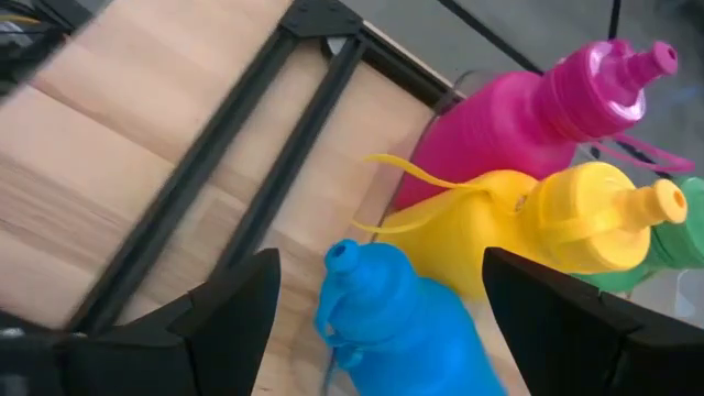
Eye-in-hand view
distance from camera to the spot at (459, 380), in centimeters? Somewhere near 16.8 cm.
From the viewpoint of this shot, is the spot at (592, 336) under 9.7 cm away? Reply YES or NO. YES
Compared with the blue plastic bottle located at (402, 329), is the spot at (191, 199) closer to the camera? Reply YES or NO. NO
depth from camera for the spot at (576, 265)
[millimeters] Somewhere near 146 mm.
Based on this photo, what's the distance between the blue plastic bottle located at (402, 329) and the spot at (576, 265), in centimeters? It's about 7.8 cm.
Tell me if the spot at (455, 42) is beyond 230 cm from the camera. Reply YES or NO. NO
